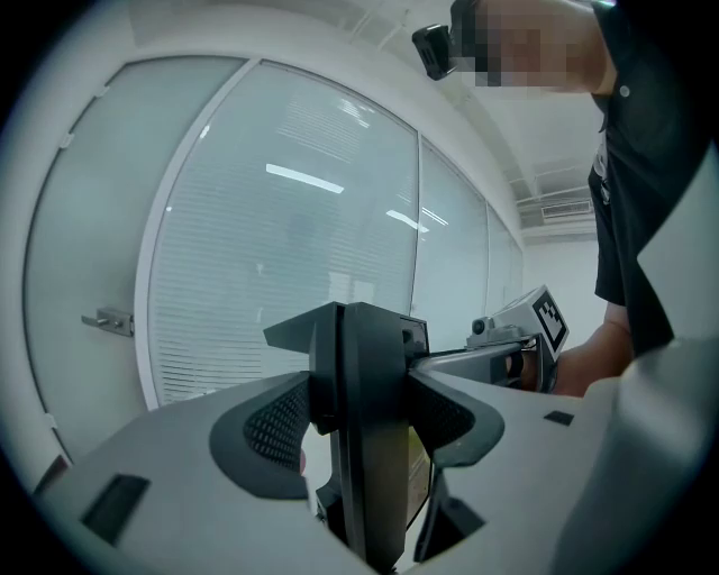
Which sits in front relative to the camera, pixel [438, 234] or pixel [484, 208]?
pixel [438, 234]
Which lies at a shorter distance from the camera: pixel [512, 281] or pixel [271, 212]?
pixel [271, 212]
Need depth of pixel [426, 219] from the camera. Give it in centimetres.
93.8
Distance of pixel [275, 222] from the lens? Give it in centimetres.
55.1
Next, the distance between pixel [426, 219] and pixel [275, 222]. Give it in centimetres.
82.1
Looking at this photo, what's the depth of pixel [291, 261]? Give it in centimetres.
58.7
